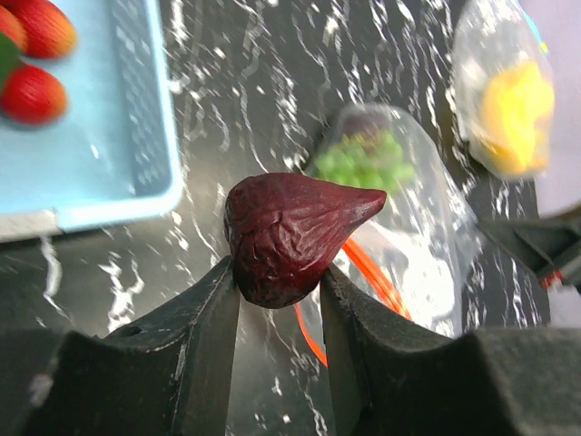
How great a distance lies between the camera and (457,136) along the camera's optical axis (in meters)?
0.52

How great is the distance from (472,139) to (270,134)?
12.03 inches

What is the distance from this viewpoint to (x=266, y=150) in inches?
13.36

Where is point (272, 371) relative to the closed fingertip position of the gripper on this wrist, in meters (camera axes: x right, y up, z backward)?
(-0.009, -0.124, -0.185)

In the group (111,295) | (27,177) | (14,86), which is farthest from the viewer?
(111,295)

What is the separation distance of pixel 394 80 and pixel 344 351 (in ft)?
1.42

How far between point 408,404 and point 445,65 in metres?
0.56

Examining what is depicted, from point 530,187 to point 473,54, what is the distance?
11.35 inches

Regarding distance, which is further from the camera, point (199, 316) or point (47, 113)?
point (47, 113)

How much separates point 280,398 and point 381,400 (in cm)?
31.1

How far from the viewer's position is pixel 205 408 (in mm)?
81

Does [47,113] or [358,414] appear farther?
[47,113]

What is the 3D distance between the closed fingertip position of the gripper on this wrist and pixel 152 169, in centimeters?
13.1

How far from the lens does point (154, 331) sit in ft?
0.23

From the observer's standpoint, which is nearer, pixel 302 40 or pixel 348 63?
pixel 302 40

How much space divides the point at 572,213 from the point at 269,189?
0.40 m

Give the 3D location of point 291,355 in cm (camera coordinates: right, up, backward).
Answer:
(0.8, -13.2, -34.7)

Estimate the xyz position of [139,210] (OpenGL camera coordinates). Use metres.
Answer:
(-0.080, 0.006, -0.196)

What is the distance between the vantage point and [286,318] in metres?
0.34

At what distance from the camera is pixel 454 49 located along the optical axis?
51.4 centimetres

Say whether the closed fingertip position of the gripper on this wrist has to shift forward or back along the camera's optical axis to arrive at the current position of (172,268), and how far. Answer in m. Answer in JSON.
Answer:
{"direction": "forward", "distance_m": 0.138}

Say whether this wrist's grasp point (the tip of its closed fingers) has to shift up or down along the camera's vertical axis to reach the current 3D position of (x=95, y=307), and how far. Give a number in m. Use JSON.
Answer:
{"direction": "down", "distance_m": 0.044}

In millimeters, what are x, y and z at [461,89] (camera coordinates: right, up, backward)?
(260, 192, -517)

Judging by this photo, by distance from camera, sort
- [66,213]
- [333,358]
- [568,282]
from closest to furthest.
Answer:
[333,358] → [66,213] → [568,282]

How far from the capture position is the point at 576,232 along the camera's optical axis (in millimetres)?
355

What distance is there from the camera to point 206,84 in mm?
309

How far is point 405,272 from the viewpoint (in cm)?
27.4
